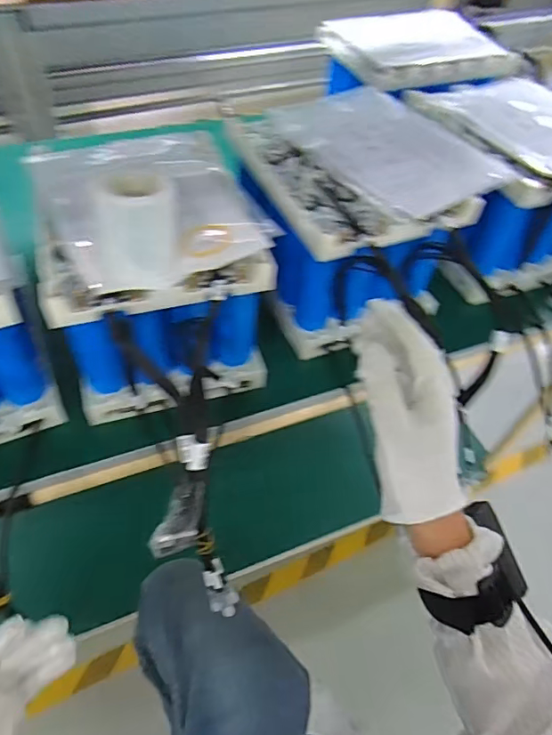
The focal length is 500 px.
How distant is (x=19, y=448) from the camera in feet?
1.537

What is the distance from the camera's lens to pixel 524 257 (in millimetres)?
592

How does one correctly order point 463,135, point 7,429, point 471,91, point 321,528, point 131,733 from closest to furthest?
point 7,429
point 463,135
point 471,91
point 321,528
point 131,733

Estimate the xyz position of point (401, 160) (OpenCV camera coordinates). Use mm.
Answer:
(131, -215, 518)

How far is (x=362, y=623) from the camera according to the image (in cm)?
103.5

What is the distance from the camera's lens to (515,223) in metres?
0.556

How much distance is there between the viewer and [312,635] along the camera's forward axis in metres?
1.056

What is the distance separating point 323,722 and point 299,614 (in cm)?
61.3

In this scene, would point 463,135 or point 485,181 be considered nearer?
point 485,181

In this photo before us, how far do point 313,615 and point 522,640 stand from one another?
2.678 feet

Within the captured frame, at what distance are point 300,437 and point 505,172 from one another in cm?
44.2

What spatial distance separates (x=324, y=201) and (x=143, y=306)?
20.9 centimetres

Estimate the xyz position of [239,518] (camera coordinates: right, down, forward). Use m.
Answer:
(-0.055, 0.231, 0.766)

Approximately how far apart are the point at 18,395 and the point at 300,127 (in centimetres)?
40.9

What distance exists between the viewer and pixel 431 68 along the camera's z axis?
0.648m

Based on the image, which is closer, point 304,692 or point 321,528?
point 304,692

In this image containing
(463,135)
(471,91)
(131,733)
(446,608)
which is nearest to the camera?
(446,608)

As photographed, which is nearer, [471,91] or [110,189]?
[110,189]

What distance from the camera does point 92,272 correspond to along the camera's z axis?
37.5 centimetres

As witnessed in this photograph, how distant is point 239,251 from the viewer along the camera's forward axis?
41.3 centimetres

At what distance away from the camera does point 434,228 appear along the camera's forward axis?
47.5 cm

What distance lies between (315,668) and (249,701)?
2.055 ft

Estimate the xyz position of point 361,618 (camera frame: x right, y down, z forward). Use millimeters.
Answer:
(178, 522, 1038)
